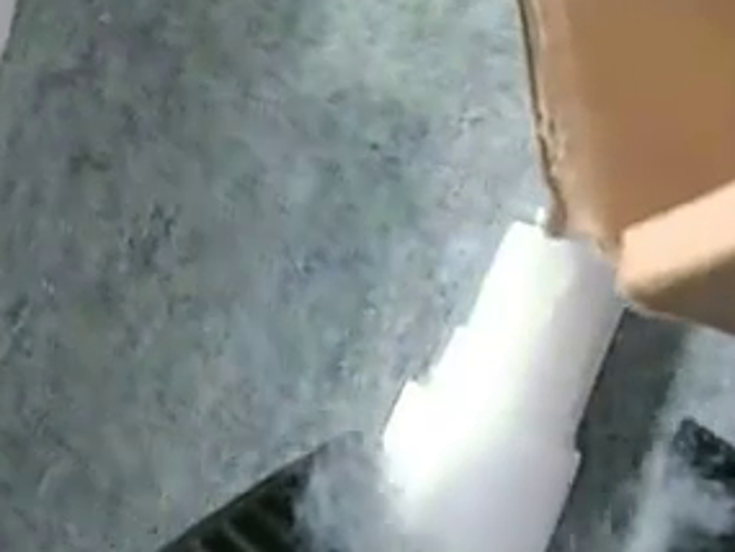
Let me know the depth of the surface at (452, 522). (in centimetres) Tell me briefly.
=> The surface at (452, 522) sits 12.5cm from the camera.
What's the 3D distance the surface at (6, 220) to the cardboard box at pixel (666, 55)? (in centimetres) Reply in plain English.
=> Straight-line distance, the surface at (6, 220) to the cardboard box at pixel (666, 55): 18.8cm.
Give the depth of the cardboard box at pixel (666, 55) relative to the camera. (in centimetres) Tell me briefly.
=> The depth of the cardboard box at pixel (666, 55) is 11.4cm.
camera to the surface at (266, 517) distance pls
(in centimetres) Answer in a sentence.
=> The estimated depth of the surface at (266, 517) from the camera is 11.5cm.
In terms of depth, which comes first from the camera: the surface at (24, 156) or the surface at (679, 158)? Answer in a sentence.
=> For the surface at (24, 156) versus the surface at (679, 158), closer to the camera is the surface at (679, 158).
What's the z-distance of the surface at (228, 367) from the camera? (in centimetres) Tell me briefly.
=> The camera is separated from the surface at (228, 367) by 19.5cm.
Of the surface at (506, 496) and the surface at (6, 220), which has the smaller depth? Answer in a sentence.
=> Looking at the surface at (506, 496) and the surface at (6, 220), what sits nearer the lens is the surface at (506, 496).
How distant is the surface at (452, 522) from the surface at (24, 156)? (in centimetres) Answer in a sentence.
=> A straight line from the surface at (24, 156) to the surface at (452, 522) would be 17.5cm long.
